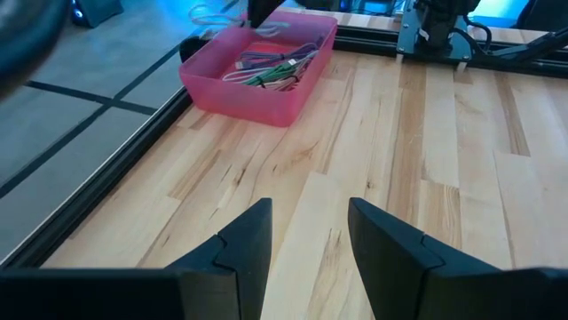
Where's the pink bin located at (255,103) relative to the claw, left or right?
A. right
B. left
B
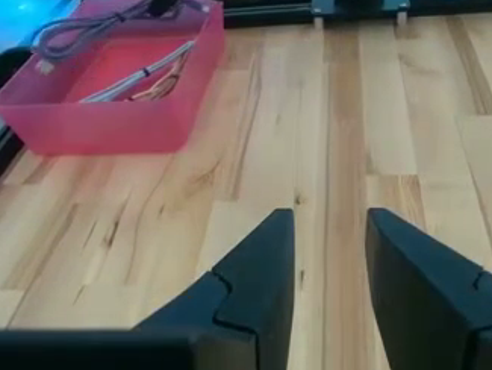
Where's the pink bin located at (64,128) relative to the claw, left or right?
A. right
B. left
B
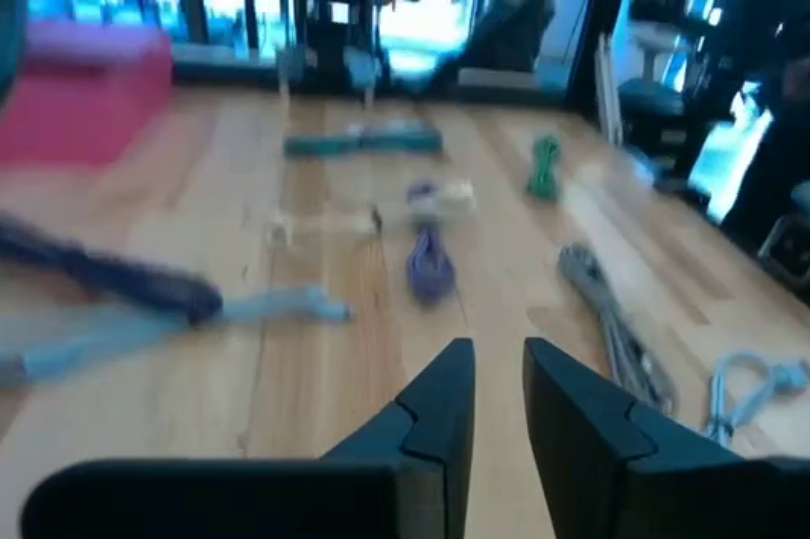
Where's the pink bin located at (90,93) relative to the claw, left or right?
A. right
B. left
B
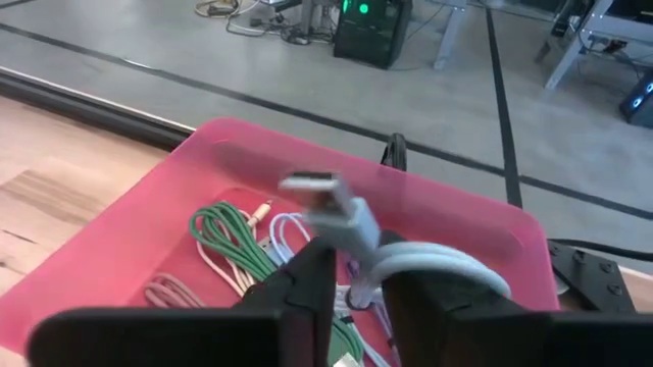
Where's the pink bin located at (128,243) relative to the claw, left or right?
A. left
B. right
A
